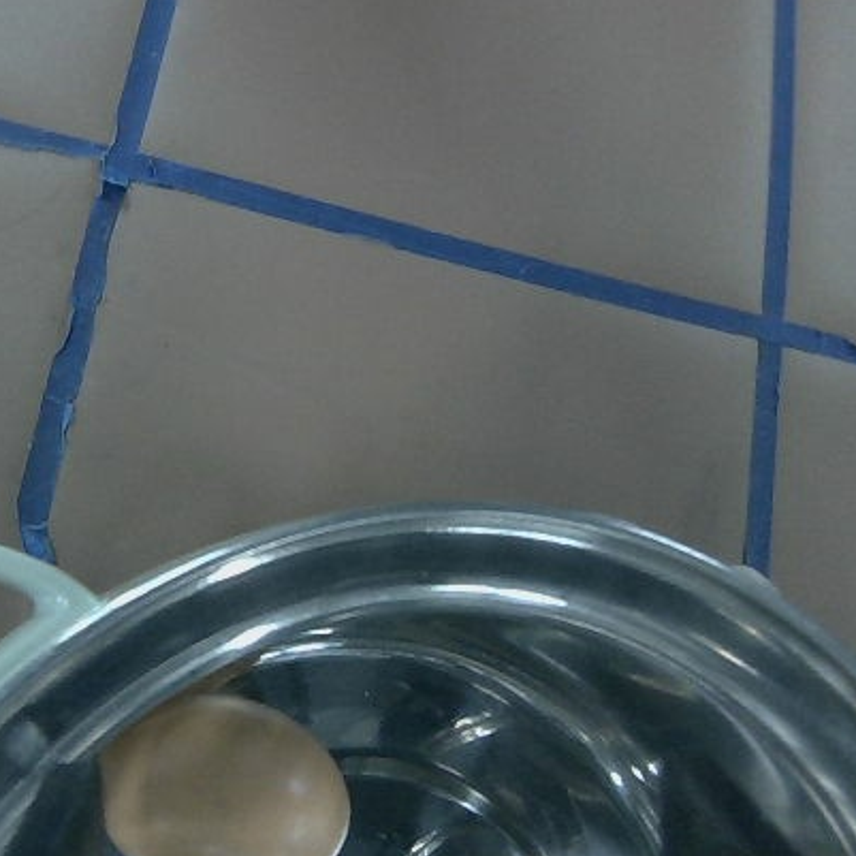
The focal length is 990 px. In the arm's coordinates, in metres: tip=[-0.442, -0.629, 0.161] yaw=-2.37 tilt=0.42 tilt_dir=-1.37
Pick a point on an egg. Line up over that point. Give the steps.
Egg: at (225, 797)
Spot straight below the gripper: (279, 757)
Offset right in the picture ≈ -0.013 m
Offset up in the picture ≈ -0.008 m
Picture right, in the arm's axes = (cos(yaw), sin(yaw)) = (cos(-2.37), sin(-2.37)) = (-0.717, -0.697)
Picture up, in the arm's axes = (-sin(yaw), cos(yaw)) = (0.697, -0.717)
Move = offset right · picture right + offset up · picture up = -0.013 · (-0.717, -0.697) + (-0.008) · (0.697, -0.717) = (0.004, 0.015) m
Goal = tip + move = (-0.442, -0.629) + (0.004, 0.015) = (-0.438, -0.614) m
Distance to move = √(0.004² + 0.015²) = 0.016 m
Lined up to begin with (within 0.02 m)? 0.016 < 0.02, so yes
